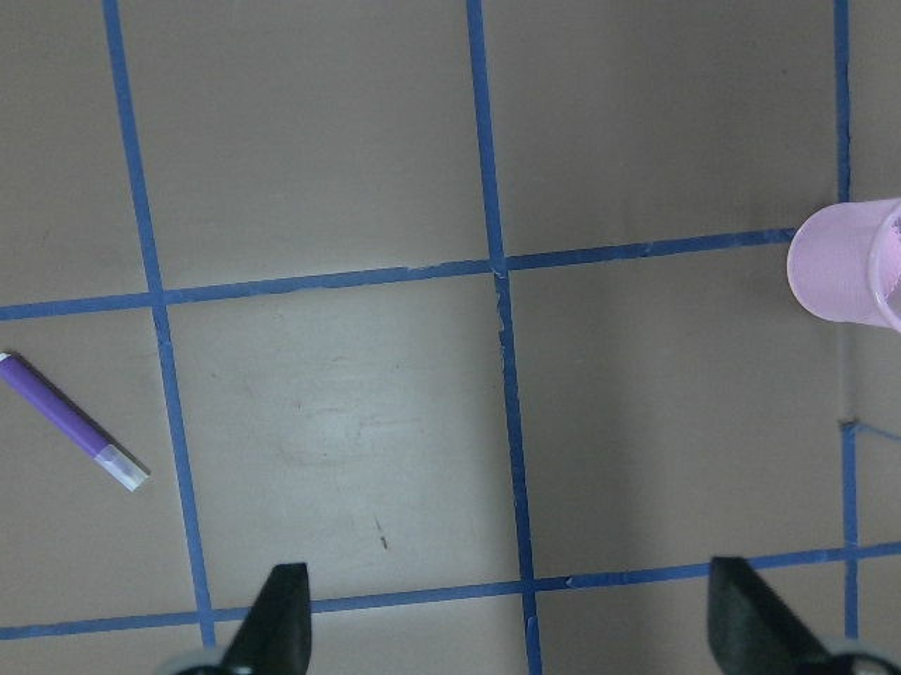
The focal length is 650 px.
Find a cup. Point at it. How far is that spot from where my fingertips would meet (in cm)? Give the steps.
Where the fingertips would meet: pixel (504, 574), depth ≈ 16.0 cm
Cup: pixel (848, 262), depth ≈ 38.3 cm
Ahead = object depth − fingertip depth = 38.3 − 16.0 = 22.3 cm
Right of the fingertips ≈ 21.9 cm
Down from the fingertips ≈ -10.3 cm
Straight-line distance = √(ahead² + right² + down²) = √(22.3² + 21.9² + (-10.3)²) = 32.9 cm
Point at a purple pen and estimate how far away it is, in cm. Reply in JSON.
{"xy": [72, 421], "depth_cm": 46.0}
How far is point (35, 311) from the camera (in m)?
0.458
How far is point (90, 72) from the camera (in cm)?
43.8
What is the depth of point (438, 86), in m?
0.439
